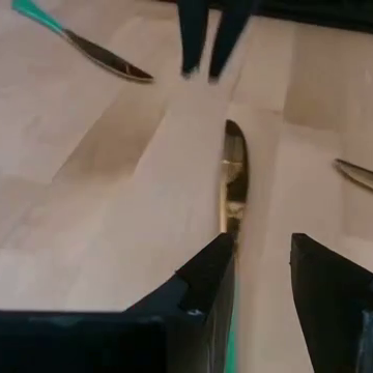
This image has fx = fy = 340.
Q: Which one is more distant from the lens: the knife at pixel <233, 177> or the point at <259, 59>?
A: The point at <259, 59>
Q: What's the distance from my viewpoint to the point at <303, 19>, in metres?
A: 0.39 metres
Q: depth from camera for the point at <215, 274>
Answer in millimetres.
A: 75 millimetres
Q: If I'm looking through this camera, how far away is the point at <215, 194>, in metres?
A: 0.21 metres
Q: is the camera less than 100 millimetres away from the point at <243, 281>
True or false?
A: False
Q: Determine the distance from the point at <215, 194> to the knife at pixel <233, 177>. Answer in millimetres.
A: 20 millimetres
